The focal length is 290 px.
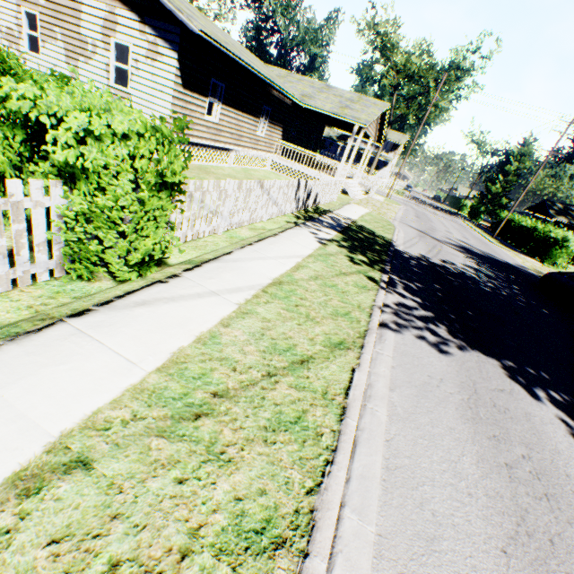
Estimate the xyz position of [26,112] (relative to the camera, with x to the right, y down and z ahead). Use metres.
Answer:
(-2.69, -1.80, 2.96)

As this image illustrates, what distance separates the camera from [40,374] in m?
2.50

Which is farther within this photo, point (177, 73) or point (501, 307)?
point (177, 73)

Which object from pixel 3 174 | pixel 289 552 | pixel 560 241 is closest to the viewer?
pixel 289 552

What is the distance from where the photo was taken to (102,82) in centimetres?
1175

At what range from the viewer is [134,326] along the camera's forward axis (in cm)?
335

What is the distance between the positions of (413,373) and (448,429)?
96cm

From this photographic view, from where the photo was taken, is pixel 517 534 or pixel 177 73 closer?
pixel 517 534

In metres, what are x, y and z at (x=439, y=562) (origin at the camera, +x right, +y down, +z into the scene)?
(1.24, 2.24, 2.33)

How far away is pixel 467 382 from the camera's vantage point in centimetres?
479

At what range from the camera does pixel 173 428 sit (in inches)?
96.9

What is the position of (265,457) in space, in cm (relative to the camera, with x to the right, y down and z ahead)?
(-18, 149, 250)

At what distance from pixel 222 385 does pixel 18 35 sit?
18.9 m

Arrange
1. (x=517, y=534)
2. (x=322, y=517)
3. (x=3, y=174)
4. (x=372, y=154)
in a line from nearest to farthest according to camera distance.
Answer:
(x=322, y=517)
(x=517, y=534)
(x=3, y=174)
(x=372, y=154)

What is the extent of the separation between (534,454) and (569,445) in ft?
3.18

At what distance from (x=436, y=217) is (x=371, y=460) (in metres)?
34.6

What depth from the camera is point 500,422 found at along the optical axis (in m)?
4.14

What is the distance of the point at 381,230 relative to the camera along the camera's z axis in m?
13.7

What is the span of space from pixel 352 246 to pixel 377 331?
475 cm

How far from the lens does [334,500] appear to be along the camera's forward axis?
2371 millimetres

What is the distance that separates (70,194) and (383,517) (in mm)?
4663

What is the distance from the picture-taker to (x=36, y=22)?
45.8 ft

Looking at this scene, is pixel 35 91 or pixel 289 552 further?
pixel 35 91
